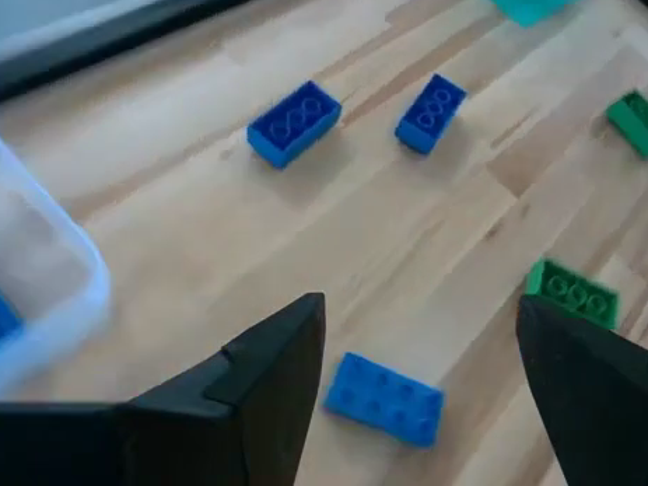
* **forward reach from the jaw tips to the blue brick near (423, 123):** 26.2 centimetres.
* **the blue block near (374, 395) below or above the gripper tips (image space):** Below.
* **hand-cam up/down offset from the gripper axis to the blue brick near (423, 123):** 1.9 centimetres up.
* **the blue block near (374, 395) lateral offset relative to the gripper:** 1.8 centimetres to the left.
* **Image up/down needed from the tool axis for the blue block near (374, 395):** Down.
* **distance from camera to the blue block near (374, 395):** 25.8 centimetres.
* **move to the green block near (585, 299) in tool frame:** 13.1 centimetres to the right, then 9.7 centimetres down, then 19.4 centimetres forward.
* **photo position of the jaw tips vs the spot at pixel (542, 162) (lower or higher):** Lower.
